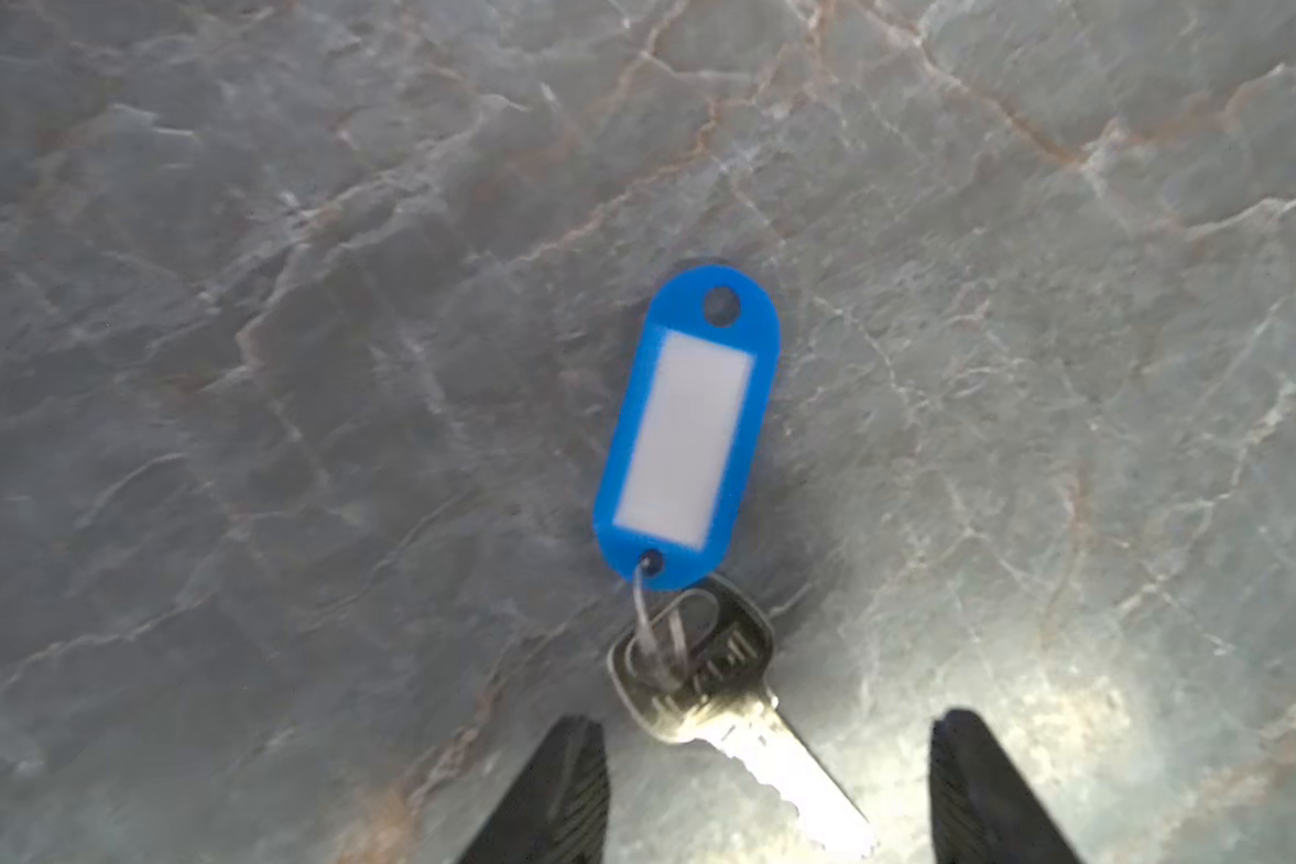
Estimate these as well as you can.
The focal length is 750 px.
**Question:** Looking at the blue-tagged key at column 707, row 347, how wide is it (centimetres)? Just the number.
**Answer:** 2.2

**Question:** I'd like the distance from the camera to the blue-tagged key at column 707, row 347. Answer in centimetres. Just the number.
**Answer:** 11.9

